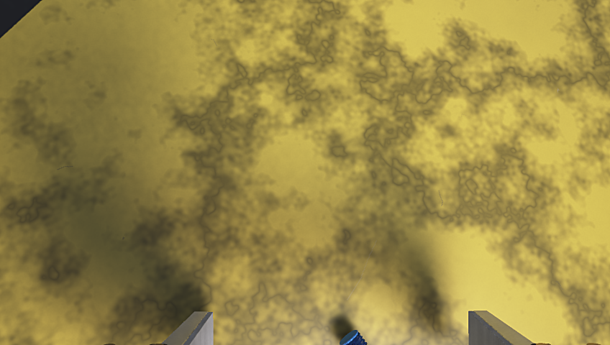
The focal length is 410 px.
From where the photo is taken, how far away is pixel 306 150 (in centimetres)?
19.4

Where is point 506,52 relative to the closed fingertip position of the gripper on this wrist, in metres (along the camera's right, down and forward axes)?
(0.095, -0.132, 0.057)

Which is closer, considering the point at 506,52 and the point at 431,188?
the point at 431,188

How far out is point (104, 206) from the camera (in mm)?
178

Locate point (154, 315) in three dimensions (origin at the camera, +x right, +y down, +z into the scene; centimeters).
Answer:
(-6.3, 6.0, 17.0)

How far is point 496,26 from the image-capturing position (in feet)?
0.731

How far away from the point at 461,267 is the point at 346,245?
5.5cm

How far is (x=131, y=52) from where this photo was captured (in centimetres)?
19.6

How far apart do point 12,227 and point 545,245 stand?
24.2cm

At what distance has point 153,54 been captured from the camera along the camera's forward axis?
197 mm

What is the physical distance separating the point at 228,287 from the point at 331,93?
0.104 m

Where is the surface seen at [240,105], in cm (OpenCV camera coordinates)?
(-3.1, -3.2, 19.6)

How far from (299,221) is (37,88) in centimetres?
13.6

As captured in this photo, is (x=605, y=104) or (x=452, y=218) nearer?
(x=452, y=218)

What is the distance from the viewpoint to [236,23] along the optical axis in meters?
0.206

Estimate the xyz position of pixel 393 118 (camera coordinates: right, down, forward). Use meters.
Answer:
(0.044, -0.027, 0.203)

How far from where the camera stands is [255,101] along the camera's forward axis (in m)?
0.197

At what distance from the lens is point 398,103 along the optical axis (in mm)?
205

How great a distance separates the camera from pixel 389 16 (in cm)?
21.7

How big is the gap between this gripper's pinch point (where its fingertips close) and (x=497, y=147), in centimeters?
12.3

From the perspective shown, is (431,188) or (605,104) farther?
(605,104)

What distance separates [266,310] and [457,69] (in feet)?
0.508

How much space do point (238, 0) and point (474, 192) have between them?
0.154 m
